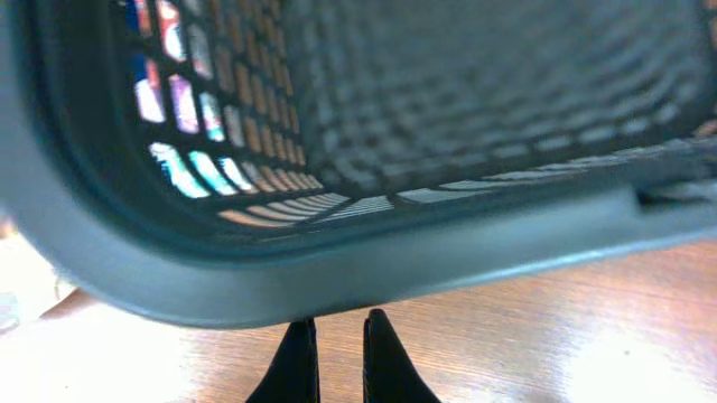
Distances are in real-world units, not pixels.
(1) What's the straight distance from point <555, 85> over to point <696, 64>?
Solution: around 0.121m
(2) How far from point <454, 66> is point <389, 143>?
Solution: around 0.094m
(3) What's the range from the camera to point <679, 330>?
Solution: around 0.336m
